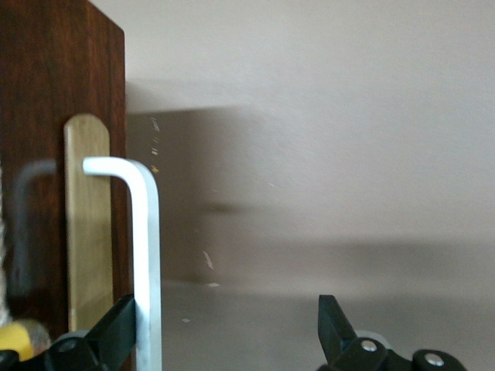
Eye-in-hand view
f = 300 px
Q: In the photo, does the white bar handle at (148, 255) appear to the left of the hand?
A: yes
